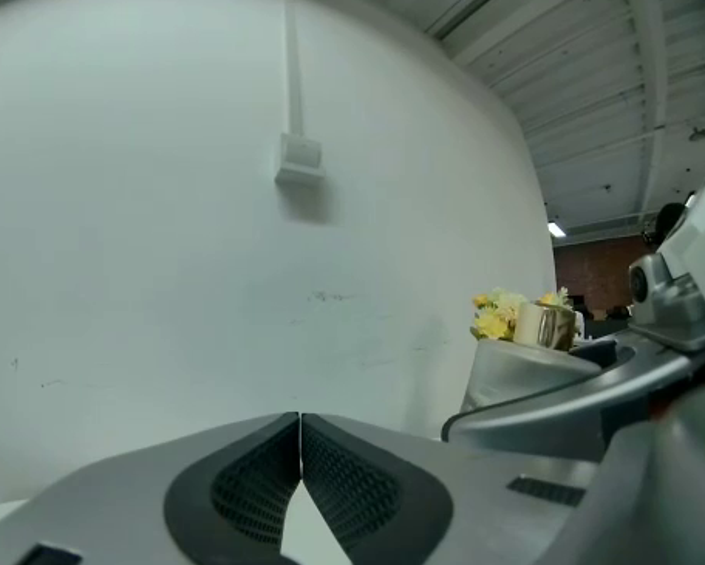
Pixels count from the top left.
### In this image, which is closer: the point at 334,454 or the bare white wall at 116,214?
the point at 334,454

### Estimate the distance that separates the point at 487,256 and the bare white wall at 116,214.
1.030m

### When you look at this photo, can you tell me which of the two, the point at 487,256 or the point at 288,96, is positioned farther away from the camera that took it?
the point at 487,256

### The point at 367,279 vs the point at 322,407: is the first one farther from the camera? (Y/N)
Y

### what depth is the point at 331,158 at
0.481m

